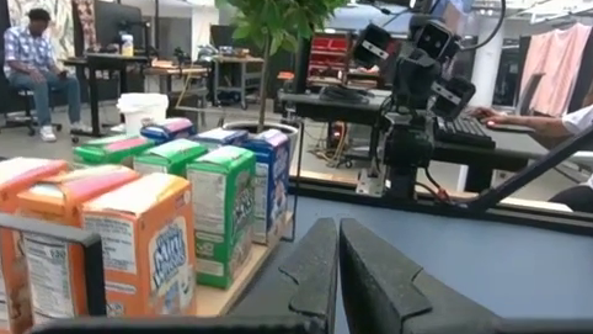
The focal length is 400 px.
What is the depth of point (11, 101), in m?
4.496
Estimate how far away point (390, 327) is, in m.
0.063
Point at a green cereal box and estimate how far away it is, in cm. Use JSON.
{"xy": [167, 157], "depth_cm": 36.0}
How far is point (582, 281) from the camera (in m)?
0.529
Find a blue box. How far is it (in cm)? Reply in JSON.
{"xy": [268, 144], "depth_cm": 44.7}
